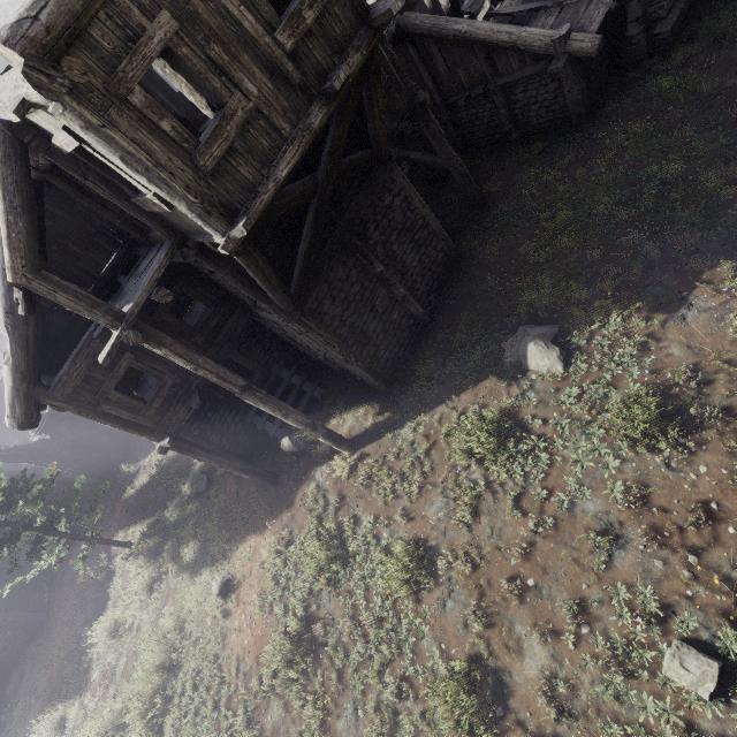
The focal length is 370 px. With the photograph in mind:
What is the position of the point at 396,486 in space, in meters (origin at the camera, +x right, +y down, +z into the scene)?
(0.77, 3.22, 10.06)

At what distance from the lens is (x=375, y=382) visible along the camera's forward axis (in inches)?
459

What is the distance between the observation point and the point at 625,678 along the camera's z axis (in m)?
5.72

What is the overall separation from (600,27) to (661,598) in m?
15.9

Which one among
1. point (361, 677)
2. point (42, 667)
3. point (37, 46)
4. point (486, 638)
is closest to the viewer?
point (37, 46)

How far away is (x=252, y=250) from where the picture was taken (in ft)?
21.3

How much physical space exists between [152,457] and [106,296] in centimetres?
1355

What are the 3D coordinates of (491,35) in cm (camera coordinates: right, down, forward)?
(384, -1045, 1155)

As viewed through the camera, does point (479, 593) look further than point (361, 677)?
No

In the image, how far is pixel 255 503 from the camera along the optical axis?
13711 mm

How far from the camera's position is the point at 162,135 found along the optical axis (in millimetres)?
5129

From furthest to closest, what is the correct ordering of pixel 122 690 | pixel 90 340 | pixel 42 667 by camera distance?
pixel 42 667 > pixel 122 690 > pixel 90 340

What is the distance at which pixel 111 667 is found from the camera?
14219mm

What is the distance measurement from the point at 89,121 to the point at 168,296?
10.4ft

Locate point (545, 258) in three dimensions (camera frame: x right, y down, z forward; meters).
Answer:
(5.02, -3.12, 10.46)

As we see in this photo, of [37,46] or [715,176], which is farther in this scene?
[715,176]

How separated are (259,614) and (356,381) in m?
7.82

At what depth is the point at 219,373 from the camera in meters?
8.57

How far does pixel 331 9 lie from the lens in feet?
19.9

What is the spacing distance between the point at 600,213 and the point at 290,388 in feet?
40.0

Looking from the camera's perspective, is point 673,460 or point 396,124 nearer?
point 673,460

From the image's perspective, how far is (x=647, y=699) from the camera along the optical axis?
18.0 ft

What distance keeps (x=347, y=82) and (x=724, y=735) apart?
36.7ft
